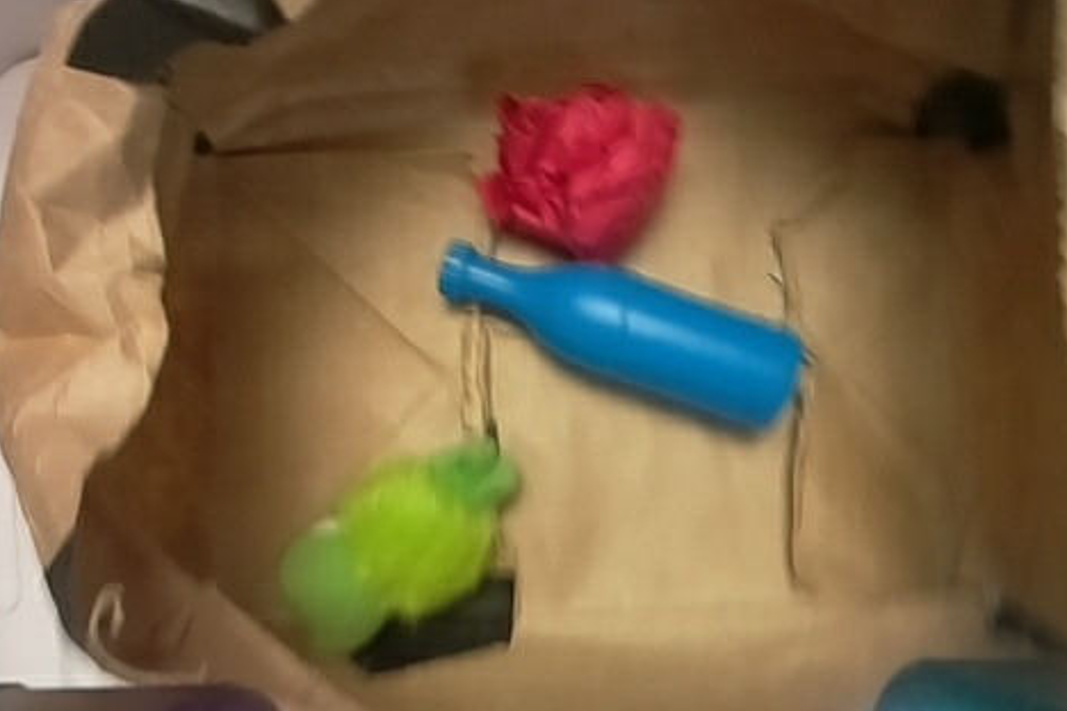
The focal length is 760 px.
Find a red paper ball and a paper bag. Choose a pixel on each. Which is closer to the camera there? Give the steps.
Red paper ball: at (584, 167), depth ≈ 20.9 cm
Paper bag: at (76, 317), depth ≈ 13.9 cm
Depths: 13.9 < 20.9
Answer: paper bag
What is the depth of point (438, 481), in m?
0.216
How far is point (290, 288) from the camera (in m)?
0.245
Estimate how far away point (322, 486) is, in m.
0.244
